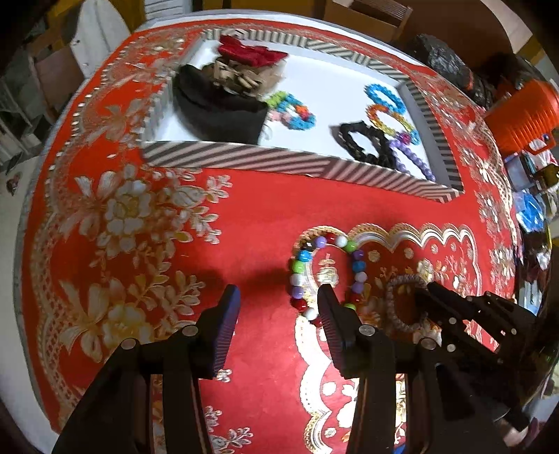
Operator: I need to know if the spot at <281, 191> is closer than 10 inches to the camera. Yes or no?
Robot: yes
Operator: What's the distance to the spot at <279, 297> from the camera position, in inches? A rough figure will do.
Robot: 6
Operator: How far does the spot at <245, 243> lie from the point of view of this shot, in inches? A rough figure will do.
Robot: 6
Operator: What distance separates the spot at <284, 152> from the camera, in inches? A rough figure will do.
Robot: 6
